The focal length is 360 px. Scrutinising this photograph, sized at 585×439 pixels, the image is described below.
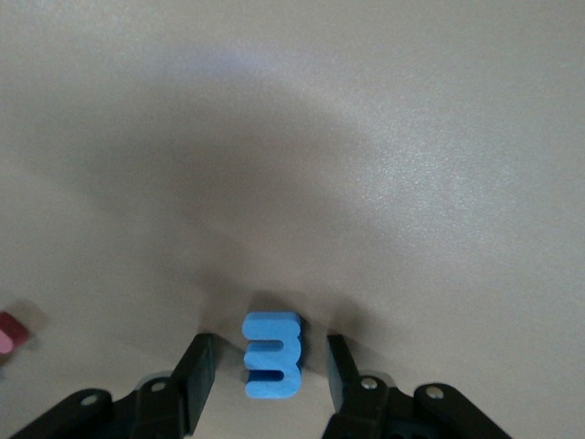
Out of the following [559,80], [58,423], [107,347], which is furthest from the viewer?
[107,347]

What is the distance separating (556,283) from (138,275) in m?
0.170

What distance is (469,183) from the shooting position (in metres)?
0.135

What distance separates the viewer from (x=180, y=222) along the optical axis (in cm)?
14.0

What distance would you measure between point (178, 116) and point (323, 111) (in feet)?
0.178

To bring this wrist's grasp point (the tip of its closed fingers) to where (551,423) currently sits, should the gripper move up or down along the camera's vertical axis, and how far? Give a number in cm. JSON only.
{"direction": "down", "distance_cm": 2.8}

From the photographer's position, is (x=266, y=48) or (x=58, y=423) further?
(x=266, y=48)

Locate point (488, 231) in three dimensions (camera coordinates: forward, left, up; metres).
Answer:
(0.139, -0.077, -0.004)

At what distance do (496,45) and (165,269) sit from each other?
0.497 feet

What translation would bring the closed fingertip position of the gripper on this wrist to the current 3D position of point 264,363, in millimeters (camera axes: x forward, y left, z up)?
(-22, 1, 2)

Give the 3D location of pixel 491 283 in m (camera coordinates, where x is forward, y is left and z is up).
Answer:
(0.142, -0.080, -0.026)

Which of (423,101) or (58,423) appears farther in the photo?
(423,101)

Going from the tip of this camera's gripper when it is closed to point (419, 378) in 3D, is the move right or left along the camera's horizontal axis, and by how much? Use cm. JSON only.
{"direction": "right", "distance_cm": 6.4}

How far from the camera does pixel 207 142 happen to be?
13.4 cm

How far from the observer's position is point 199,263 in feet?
0.469

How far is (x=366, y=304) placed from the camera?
0.145 m

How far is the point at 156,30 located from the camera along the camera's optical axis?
0.419 feet

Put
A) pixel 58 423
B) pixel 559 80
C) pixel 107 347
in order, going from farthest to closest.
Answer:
1. pixel 107 347
2. pixel 559 80
3. pixel 58 423

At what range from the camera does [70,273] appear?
0.475 ft

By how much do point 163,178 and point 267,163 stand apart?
41 mm

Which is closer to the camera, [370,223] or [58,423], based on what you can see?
[58,423]

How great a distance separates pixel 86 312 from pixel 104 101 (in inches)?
3.39

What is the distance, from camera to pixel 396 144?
133 millimetres

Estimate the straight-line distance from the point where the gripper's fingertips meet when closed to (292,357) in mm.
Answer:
25

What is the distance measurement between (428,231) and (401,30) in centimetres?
7.5

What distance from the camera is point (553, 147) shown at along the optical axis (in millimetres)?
132

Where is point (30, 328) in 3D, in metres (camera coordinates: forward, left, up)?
(0.149, 0.113, -0.046)
